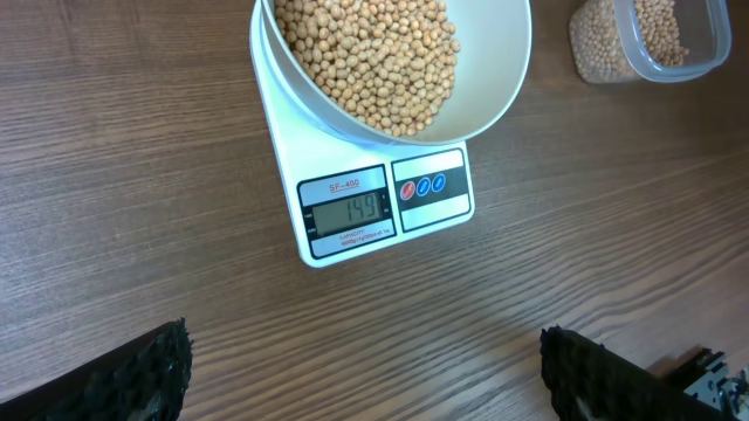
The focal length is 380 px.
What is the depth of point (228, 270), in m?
0.25
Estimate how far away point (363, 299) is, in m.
0.29
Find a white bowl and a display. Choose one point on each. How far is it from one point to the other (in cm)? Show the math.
White bowl: at (493, 21), depth ≈ 25.6 cm
Display: at (344, 214), depth ≈ 27.0 cm
Gap in the image plane ≈ 16.6 cm
Depth gap = 27.0 - 25.6 = 1.4 cm
Total distance = √(gap in the image plane² + depth gap²) = √(16.6² + 1.4²) = 16.7 cm
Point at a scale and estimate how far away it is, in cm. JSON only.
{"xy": [376, 193], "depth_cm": 27.9}
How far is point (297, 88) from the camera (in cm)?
19.4
